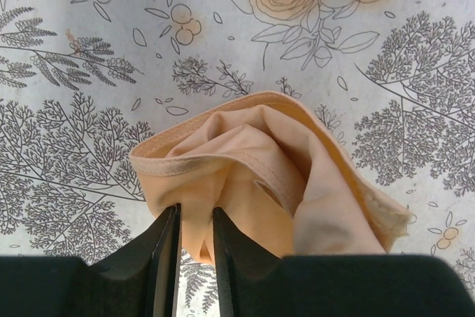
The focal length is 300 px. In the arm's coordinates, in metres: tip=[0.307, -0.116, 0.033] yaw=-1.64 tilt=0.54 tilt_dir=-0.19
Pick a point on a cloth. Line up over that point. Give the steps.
Cloth: at (253, 160)
Where the gripper would land: (195, 209)
Error right in the picture ≈ 0.023 m
Error up in the picture ≈ 0.030 m
Picture right, in the arm's axes = (cos(yaw), sin(yaw)) = (cos(-1.64), sin(-1.64)) = (-0.069, -0.998)
Picture up, in the arm's axes = (-sin(yaw), cos(yaw)) = (0.998, -0.069)
Move = error right × picture right + error up × picture up = 0.023 × (-0.069, -0.998) + 0.030 × (0.998, -0.069) = (0.028, -0.025) m
Goal = tip + move = (0.307, -0.116) + (0.028, -0.025) = (0.335, -0.141) m
Length of the move = √(0.028² + (-0.025)²) = 0.038 m
Lined up before the move (within 0.02 m)? 0.038 ≥ 0.02, so no
